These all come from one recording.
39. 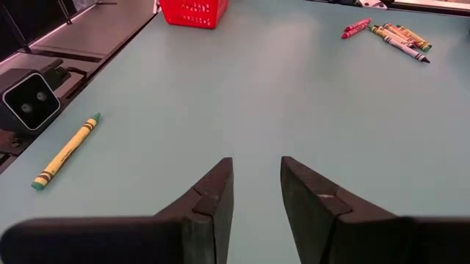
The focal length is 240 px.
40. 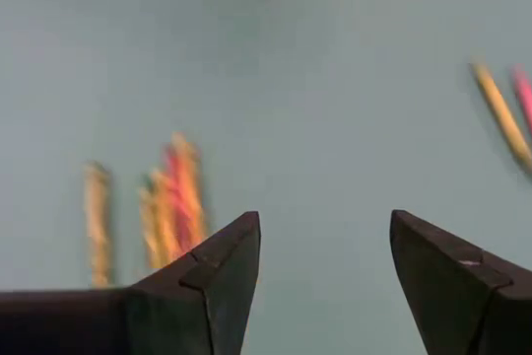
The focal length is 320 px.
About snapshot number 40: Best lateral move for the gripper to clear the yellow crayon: left.
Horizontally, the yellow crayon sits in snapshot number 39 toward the left.
